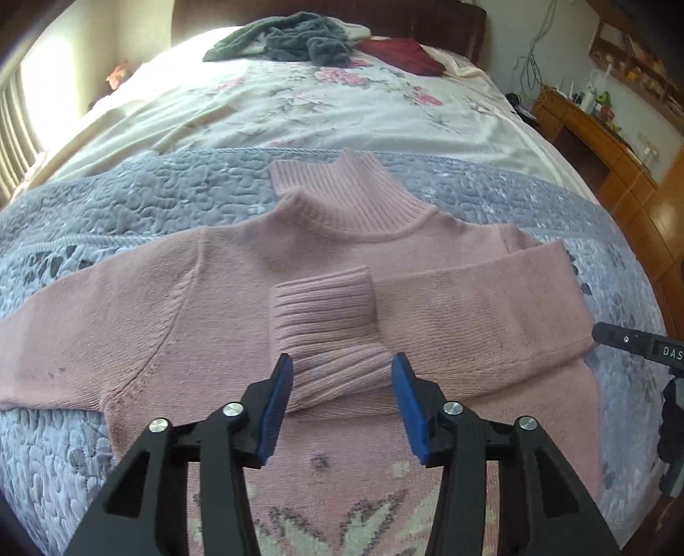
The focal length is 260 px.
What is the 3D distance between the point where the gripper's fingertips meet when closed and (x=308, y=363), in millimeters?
42

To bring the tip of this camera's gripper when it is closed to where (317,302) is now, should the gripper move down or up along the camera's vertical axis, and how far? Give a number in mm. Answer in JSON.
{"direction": "up", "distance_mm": 27}

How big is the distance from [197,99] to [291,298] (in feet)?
1.833

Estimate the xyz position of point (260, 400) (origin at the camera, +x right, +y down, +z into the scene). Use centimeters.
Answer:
(-2.8, 3.7, 8.2)

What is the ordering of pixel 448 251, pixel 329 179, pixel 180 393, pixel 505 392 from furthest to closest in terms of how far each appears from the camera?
pixel 329 179
pixel 448 251
pixel 505 392
pixel 180 393

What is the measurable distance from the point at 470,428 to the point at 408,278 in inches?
7.23

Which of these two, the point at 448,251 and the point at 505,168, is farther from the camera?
the point at 505,168

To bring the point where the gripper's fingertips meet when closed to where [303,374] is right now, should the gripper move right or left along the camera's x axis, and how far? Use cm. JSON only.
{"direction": "left", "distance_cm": 2.4}

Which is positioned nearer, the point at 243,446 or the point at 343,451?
the point at 243,446

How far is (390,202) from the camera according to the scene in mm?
293

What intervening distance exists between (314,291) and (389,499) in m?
0.163

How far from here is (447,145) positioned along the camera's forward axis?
404 mm

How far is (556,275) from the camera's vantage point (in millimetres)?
237

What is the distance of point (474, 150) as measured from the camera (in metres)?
0.411

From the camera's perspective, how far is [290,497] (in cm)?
12.7

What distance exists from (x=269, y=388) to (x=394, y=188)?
0.941 ft

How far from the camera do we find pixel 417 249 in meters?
0.264

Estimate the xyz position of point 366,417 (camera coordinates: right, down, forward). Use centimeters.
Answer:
(1.7, 8.8, 16.8)

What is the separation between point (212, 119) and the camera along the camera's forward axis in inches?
14.17

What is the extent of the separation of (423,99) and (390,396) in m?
0.715

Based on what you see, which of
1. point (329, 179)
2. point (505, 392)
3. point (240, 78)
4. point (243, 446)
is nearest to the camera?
point (243, 446)

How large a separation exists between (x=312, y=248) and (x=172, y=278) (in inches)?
5.37

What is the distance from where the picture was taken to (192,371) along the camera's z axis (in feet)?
0.538

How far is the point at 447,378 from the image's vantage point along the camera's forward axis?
0.187 m

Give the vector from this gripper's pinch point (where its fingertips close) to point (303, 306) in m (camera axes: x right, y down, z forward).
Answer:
(-0.027, -0.024, 0.055)

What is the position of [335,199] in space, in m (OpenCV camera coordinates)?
(-0.007, -0.106, 0.291)

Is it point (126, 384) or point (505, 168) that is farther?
point (505, 168)
